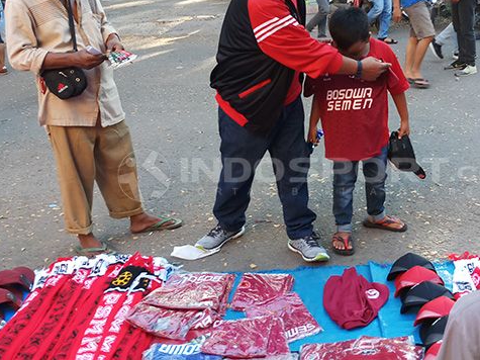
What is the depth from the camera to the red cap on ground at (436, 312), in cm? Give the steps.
Edges: (416, 315), (455, 302)
Actual size parallel to the image plane ≈ 19.0 cm
Size in pixels = √((455 − 416)² + (315 − 302)²) = 41 px
Focal length ≈ 560 px
Depth = focal length × actual size / size in pixels = 560 × 19.0 / 41 = 259.5 cm
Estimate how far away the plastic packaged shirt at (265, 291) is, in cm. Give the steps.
Edges: (234, 291), (291, 291)
Actual size parallel to the image plane ≈ 30.0 cm
Size in pixels = 291 − 234 = 57 px
Depth = focal length × actual size / size in pixels = 560 × 30.0 / 57 = 294.7 cm
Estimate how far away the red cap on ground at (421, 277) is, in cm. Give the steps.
Edges: (394, 294), (443, 281)
Actual size parallel to the image plane ≈ 25.9 cm
Size in pixels = √((443 − 394)² + (294 − 281)²) = 51 px
Depth = focal length × actual size / size in pixels = 560 × 25.9 / 51 = 284.4 cm
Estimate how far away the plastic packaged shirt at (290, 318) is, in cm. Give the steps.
Edges: (244, 310), (322, 330)
Actual size parallel to the image plane ≈ 39.9 cm
Size in pixels = √((322 − 244)² + (330 − 310)²) = 81 px
Depth = focal length × actual size / size in pixels = 560 × 39.9 / 81 = 275.9 cm
